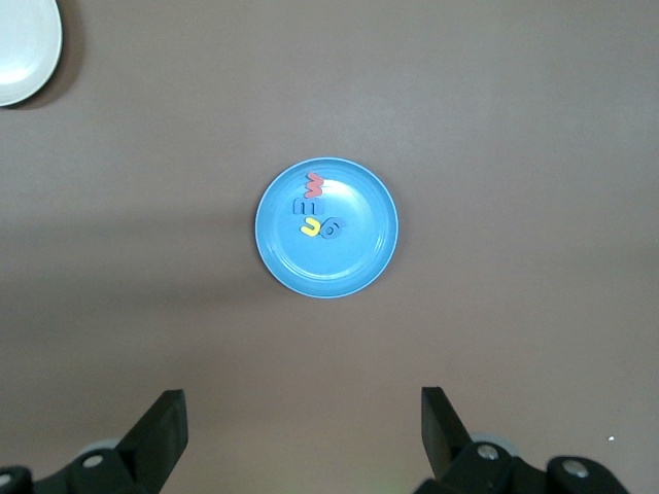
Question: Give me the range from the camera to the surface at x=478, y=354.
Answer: 62.9 centimeters

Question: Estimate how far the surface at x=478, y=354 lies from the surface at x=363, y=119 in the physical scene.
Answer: 40.1 centimeters

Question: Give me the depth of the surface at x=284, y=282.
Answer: 56.3 centimeters

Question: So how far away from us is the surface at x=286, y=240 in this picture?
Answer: 56.8 centimeters

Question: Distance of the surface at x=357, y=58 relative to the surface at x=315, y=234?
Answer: 24.4 centimeters

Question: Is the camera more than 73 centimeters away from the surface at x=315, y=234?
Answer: no

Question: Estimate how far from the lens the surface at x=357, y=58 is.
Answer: 53.1 centimeters

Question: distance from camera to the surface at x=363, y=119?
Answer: 54.7 centimeters

